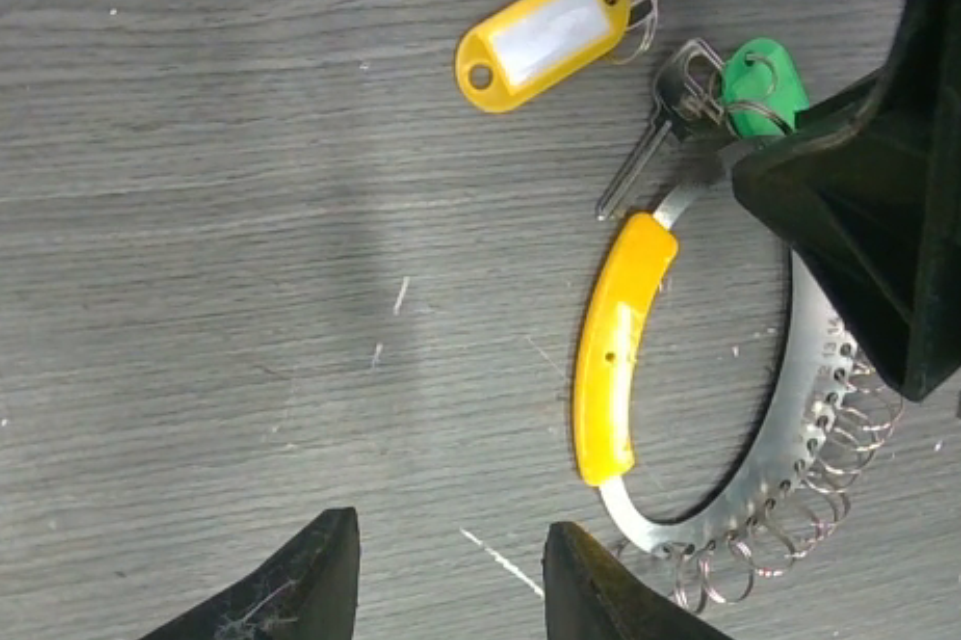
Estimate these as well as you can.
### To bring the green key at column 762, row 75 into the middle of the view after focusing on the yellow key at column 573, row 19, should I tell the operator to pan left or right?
Right

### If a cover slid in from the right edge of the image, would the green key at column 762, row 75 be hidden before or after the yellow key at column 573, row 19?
Before

